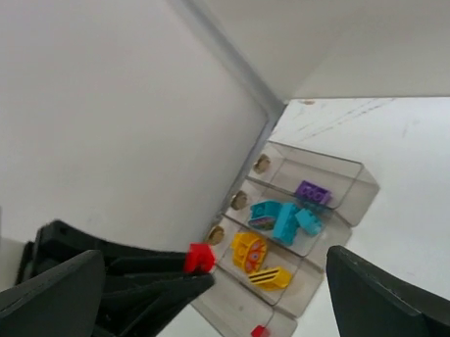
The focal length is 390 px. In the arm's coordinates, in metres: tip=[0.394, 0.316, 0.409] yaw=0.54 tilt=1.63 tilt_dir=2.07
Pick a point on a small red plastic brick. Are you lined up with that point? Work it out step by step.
Small red plastic brick: pixel (201, 259)
Spot straight below the gripper: below the picture
Offset right in the picture ≈ -0.098 m
Offset up in the picture ≈ 0.096 m
Picture right, in the arm's axes = (cos(yaw), sin(yaw)) = (cos(0.54), sin(0.54)) = (0.858, 0.514)
Picture up, in the arm's axes = (-sin(yaw), cos(yaw)) = (-0.514, 0.858)
Move = offset right · picture right + offset up · picture up = -0.098 · (0.858, 0.514) + 0.096 · (-0.514, 0.858) = (-0.133, 0.032) m
New position = tip + move = (0.394, 0.316) + (-0.133, 0.032) = (0.261, 0.348) m
Distance to move = √((-0.133)² + 0.032²) = 0.137 m
Lined up (within 0.02 m)? 0.137 ≥ 0.02, so no
